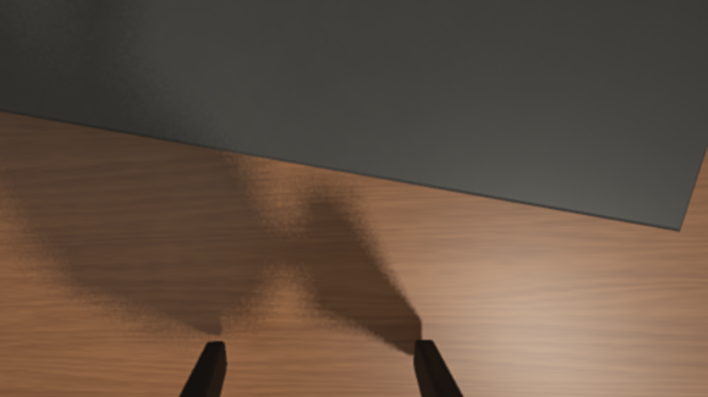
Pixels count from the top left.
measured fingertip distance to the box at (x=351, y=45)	0.095 m
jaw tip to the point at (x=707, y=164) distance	0.130 m
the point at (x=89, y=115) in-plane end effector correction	left: 0.065 m; up: 0.075 m
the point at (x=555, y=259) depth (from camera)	0.141 m
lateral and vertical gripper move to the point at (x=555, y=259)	right: 0.075 m; up: 0.031 m
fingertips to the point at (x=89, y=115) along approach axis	0.011 m
